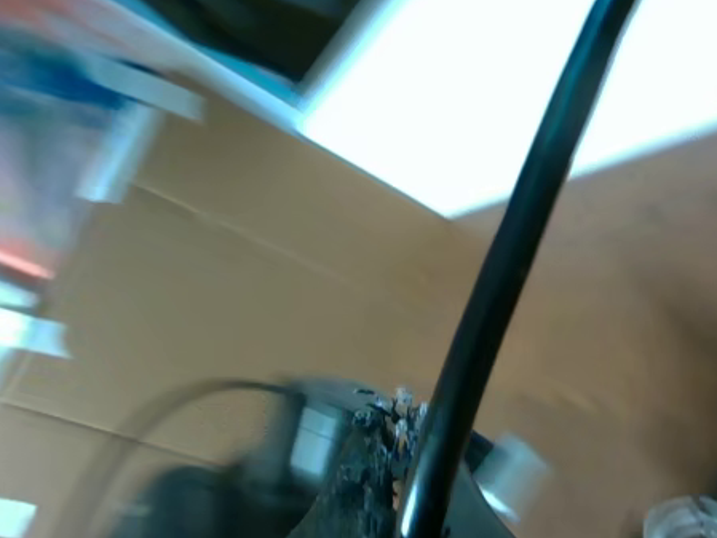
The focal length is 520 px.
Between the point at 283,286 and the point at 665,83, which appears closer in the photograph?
the point at 665,83

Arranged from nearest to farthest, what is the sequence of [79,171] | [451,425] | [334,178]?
[451,425]
[79,171]
[334,178]

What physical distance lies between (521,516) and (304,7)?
0.761 meters

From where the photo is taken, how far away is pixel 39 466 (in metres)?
0.801

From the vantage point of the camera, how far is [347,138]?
0.973 m

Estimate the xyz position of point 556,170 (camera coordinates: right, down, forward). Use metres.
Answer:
(0.028, -0.014, 0.071)

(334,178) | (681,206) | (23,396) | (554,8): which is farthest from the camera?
(334,178)

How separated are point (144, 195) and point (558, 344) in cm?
69.4

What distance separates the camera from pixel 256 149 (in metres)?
0.968

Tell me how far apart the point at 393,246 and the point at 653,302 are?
57.6 centimetres

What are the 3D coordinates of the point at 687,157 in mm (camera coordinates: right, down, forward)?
(398, -135, 599)

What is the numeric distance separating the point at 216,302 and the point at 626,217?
663 millimetres

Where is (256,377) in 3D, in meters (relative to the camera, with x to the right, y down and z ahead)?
(-0.180, 0.193, 0.933)

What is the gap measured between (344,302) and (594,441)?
1.824 ft

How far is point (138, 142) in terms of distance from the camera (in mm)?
891

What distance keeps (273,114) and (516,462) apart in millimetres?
830

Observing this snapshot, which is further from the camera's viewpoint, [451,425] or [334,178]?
[334,178]

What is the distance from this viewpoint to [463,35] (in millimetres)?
623

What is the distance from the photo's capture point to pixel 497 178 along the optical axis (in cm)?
88.4

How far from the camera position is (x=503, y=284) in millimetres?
70

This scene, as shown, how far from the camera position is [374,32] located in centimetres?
69.2

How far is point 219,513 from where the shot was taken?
277 mm

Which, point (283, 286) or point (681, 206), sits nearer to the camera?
point (681, 206)
